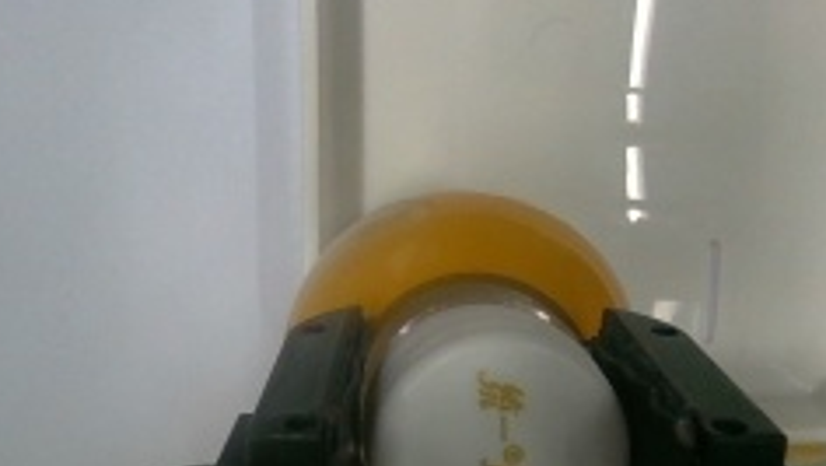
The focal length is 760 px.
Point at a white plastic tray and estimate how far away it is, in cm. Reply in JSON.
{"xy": [754, 120], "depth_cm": 24.9}
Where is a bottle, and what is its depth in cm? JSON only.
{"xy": [481, 285], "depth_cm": 11.6}
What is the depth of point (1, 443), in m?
0.254
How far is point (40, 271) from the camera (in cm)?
24.6
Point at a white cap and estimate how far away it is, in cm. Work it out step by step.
Location: (495, 425)
Endpoints: (372, 443), (624, 443)
Size in pixels = 624 − 372 = 252 px
Actual size ≈ 3.0 cm
Depth = focal length × actual size ÷ size in pixels = 760 × 3.0 ÷ 252 = 9.0 cm
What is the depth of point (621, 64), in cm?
24.3
